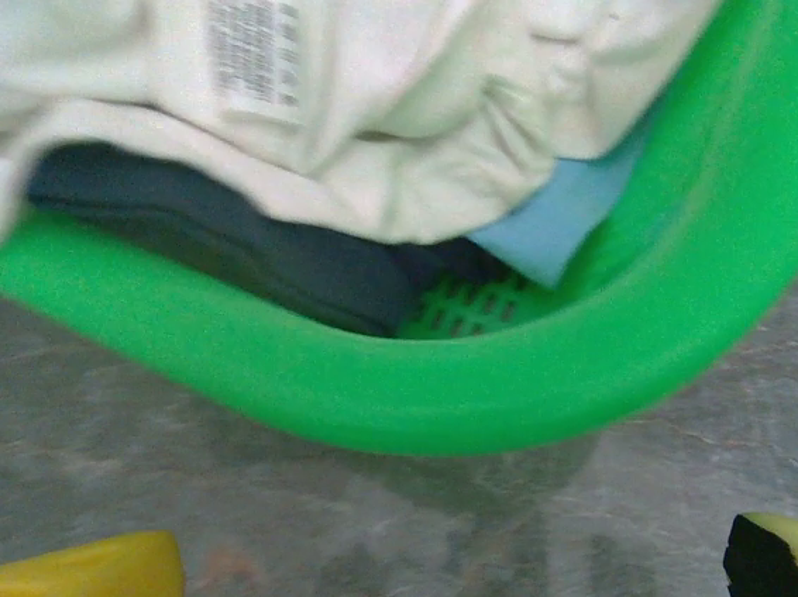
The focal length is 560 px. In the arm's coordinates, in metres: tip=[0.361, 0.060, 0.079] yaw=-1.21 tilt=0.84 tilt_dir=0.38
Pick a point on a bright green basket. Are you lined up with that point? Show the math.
Bright green basket: at (465, 403)
Going straight down, the gripper lands at: (462, 552)
Offset right in the picture ≈ 0.003 m
Offset up in the picture ≈ 0.017 m
Picture right, in the arm's axes = (cos(yaw), sin(yaw)) = (cos(-1.21), sin(-1.21)) = (0.353, -0.936)
Picture up, in the arm's axes = (-sin(yaw), cos(yaw)) = (0.936, 0.353)
Move = offset right × picture right + offset up × picture up = 0.003 × (0.353, -0.936) + 0.017 × (0.936, 0.353) = (0.017, 0.003) m
New position = tip + move = (0.361, 0.060) + (0.017, 0.003) = (0.378, 0.063) m
Length of the move = √(0.017² + 0.003²) = 0.017 m
Lined up (within 0.02 m)? 0.017 < 0.02, so yes
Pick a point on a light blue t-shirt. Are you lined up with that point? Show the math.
Light blue t-shirt: at (563, 210)
Going straight down, the gripper lands at: (462, 552)
Offset right in the picture ≈ 0.033 m
Offset up in the picture ≈ 0.096 m
Picture right, in the arm's axes = (cos(yaw), sin(yaw)) = (cos(-1.21), sin(-1.21)) = (0.353, -0.936)
Picture up, in the arm's axes = (-sin(yaw), cos(yaw)) = (0.936, 0.353)
Move = offset right × picture right + offset up × picture up = 0.033 × (0.353, -0.936) + 0.096 × (0.936, 0.353) = (0.102, 0.003) m
New position = tip + move = (0.361, 0.060) + (0.102, 0.003) = (0.463, 0.063) m
Length of the move = √(0.102² + 0.003²) = 0.102 m
Lined up (within 0.02 m)? 0.102 ≥ 0.02, so no
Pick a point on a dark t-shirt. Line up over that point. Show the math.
Dark t-shirt: at (253, 251)
Going straight down, the gripper lands at: (462, 552)
Offset right in the picture ≈ -0.035 m
Offset up in the picture ≈ 0.049 m
Picture right, in the arm's axes = (cos(yaw), sin(yaw)) = (cos(-1.21), sin(-1.21)) = (0.353, -0.936)
Picture up, in the arm's axes = (-sin(yaw), cos(yaw)) = (0.936, 0.353)
Move = offset right × picture right + offset up × picture up = -0.035 × (0.353, -0.936) + 0.049 × (0.936, 0.353) = (0.034, 0.050) m
New position = tip + move = (0.361, 0.060) + (0.034, 0.050) = (0.395, 0.110) m
Length of the move = √(0.034² + 0.050²) = 0.060 m
Lined up before the move (within 0.02 m)? 0.060 ≥ 0.02, so no
